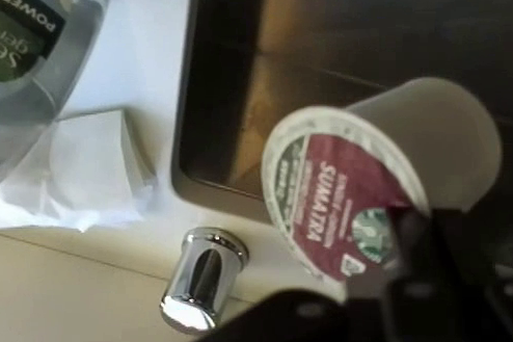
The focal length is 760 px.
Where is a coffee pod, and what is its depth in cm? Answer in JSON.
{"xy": [389, 160], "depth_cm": 16.9}
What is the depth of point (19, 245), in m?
0.559
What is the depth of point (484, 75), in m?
0.580
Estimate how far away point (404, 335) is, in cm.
11.0
